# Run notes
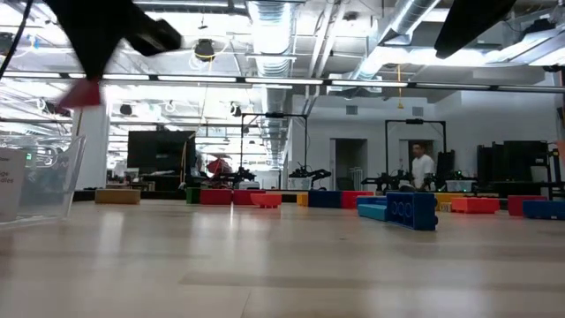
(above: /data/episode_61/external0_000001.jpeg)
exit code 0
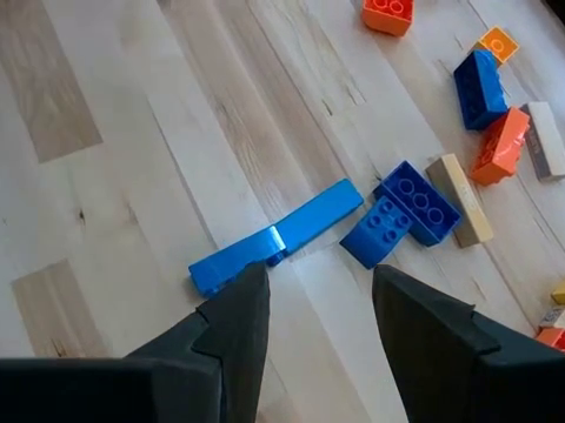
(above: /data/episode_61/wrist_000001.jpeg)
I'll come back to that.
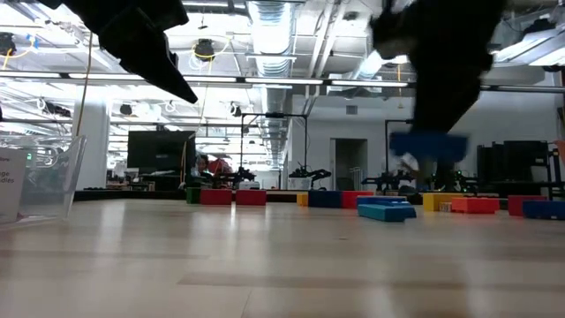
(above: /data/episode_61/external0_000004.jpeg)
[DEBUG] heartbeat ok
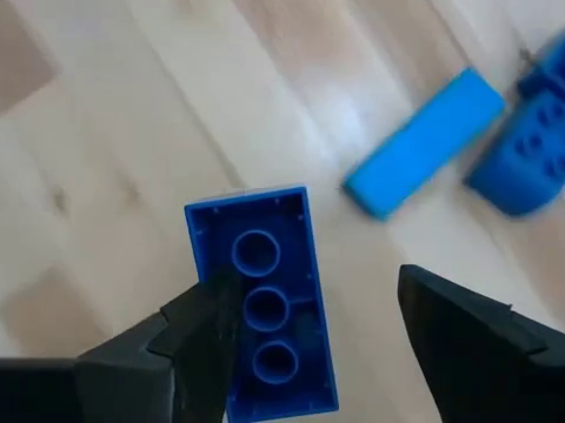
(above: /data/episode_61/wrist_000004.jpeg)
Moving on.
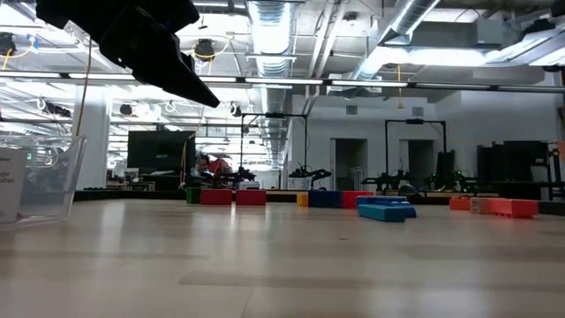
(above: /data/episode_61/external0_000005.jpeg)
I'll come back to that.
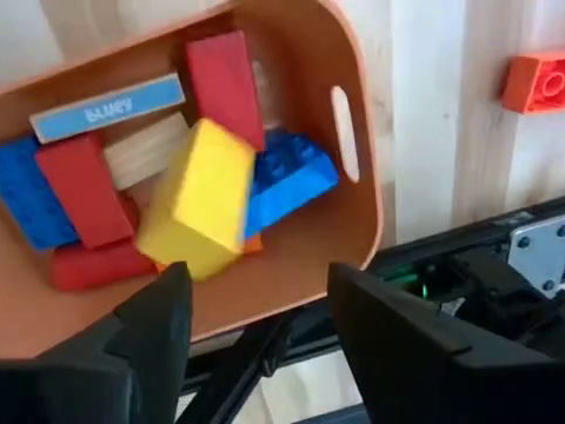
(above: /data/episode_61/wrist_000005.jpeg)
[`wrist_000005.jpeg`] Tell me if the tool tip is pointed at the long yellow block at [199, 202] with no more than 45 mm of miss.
Yes.
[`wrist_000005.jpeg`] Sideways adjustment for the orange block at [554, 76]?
Right: 182 mm.
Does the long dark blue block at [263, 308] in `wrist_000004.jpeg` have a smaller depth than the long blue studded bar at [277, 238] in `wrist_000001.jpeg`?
Yes.
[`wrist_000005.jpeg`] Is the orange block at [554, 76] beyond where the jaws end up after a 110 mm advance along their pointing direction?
Yes.
